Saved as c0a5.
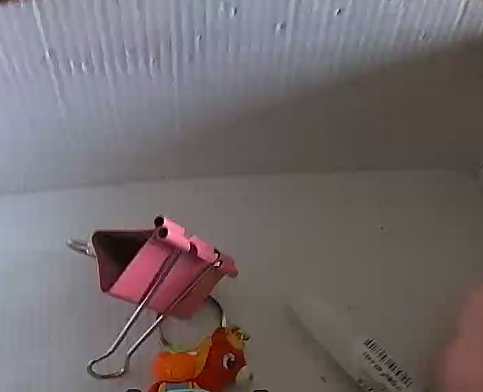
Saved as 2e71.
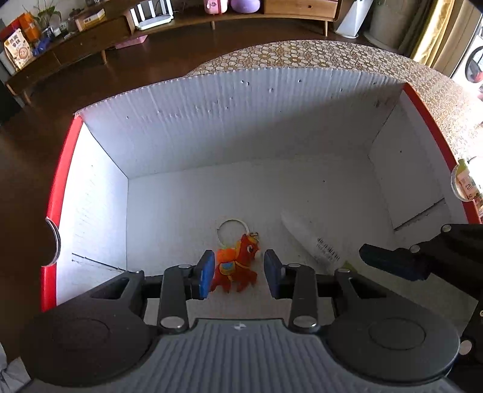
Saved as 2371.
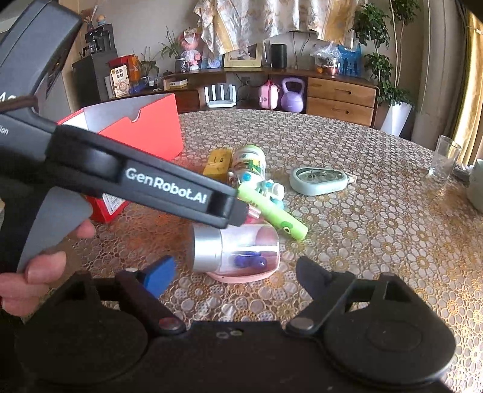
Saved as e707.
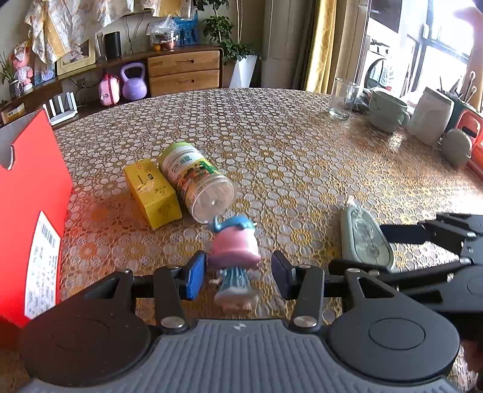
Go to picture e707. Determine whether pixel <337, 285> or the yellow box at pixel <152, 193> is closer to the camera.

Pixel <337, 285>

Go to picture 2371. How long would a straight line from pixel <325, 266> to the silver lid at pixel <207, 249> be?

4.5 inches

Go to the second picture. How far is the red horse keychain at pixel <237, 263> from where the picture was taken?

7.1 inches

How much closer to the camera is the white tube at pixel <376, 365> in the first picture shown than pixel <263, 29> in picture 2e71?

41.0 inches

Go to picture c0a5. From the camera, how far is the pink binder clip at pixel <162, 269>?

7.0 inches

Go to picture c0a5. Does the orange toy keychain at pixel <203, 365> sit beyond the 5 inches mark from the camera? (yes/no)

Yes

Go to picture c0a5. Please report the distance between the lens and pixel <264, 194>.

9.8 inches

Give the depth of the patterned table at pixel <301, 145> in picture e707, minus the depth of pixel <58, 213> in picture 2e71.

8.2 inches

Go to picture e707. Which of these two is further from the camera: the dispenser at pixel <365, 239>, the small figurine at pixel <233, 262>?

The dispenser

